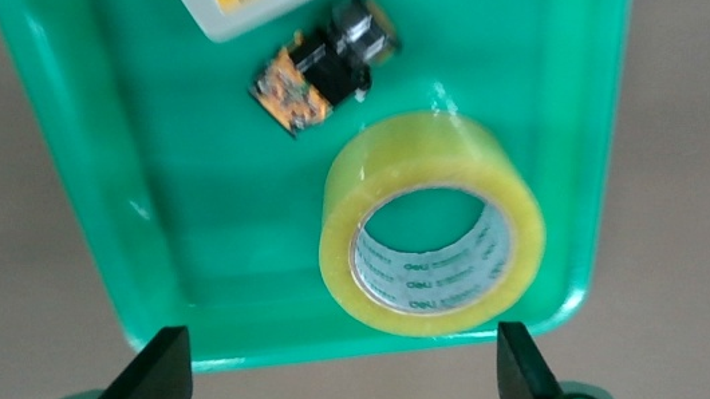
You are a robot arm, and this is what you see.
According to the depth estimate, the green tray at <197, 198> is 11.2 inches from the camera.
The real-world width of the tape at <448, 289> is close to 4.2 inches.
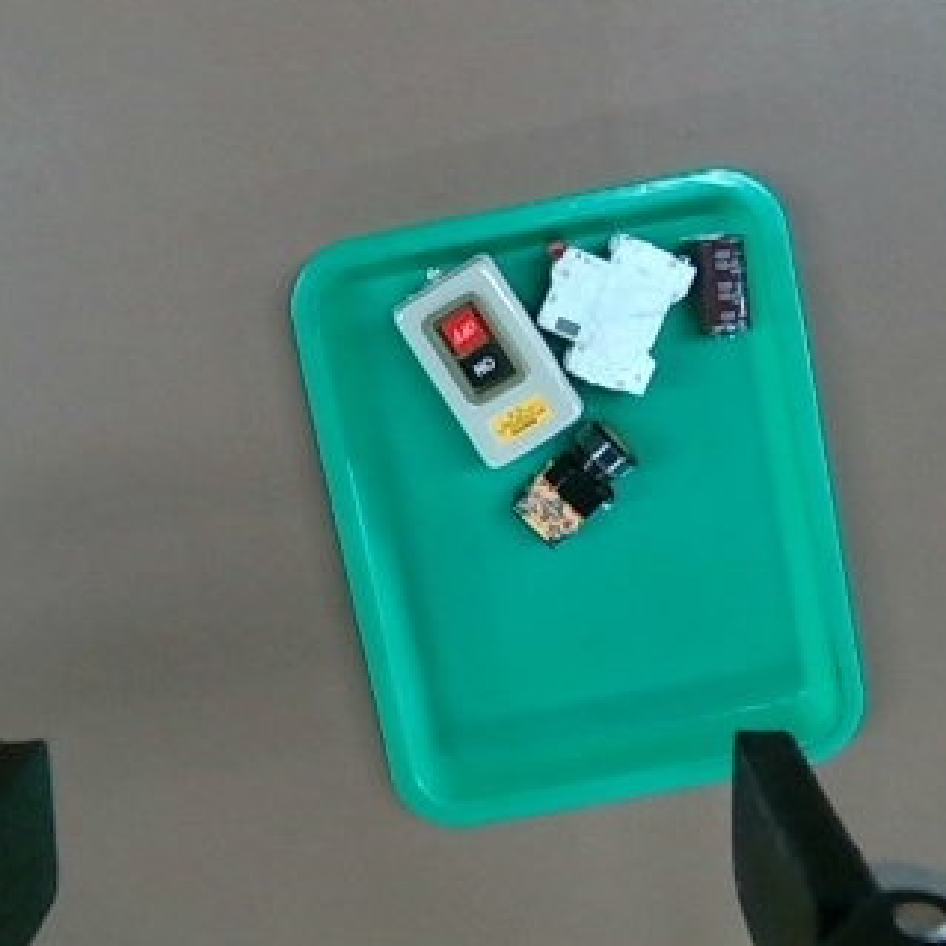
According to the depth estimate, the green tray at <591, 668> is 25.7 inches from the camera.
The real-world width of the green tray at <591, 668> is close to 10.4 inches.
